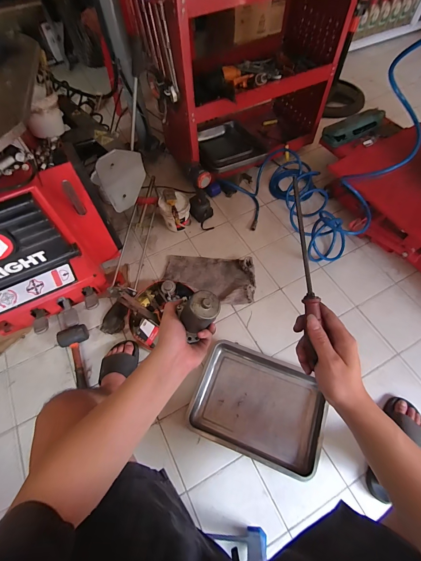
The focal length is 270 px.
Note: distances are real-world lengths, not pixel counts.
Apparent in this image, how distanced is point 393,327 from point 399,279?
207 millimetres

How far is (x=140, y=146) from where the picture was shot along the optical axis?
129.4 centimetres

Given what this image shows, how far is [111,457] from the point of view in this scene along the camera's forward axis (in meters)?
0.35

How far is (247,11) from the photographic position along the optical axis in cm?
144.3

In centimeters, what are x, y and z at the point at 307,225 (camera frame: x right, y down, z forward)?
(42.4, -24.1, 119.7)

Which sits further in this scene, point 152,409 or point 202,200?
point 202,200

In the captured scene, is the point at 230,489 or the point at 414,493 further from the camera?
the point at 230,489

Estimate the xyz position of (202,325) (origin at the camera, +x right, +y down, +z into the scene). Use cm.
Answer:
(-1.3, 7.4, 44.5)

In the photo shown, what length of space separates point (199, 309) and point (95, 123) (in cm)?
109.8

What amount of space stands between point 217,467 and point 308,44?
1.61 m

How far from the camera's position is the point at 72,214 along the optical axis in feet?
2.93

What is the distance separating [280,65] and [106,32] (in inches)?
26.54

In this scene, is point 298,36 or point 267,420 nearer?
point 267,420

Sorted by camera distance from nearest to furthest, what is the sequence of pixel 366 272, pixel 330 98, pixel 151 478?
pixel 151 478 → pixel 366 272 → pixel 330 98

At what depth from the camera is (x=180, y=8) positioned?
0.74 meters

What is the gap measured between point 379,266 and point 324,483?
78.4 cm

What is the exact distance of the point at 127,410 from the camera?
36.8 cm

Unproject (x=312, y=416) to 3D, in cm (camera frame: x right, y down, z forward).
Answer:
(30.5, 40.8, 82.3)

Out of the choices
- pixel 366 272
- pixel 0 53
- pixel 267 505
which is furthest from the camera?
pixel 366 272

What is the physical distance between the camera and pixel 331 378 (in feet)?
1.14

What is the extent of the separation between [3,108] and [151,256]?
0.69 m

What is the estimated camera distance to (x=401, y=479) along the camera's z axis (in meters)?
0.33

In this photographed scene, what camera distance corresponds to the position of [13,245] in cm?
71.2
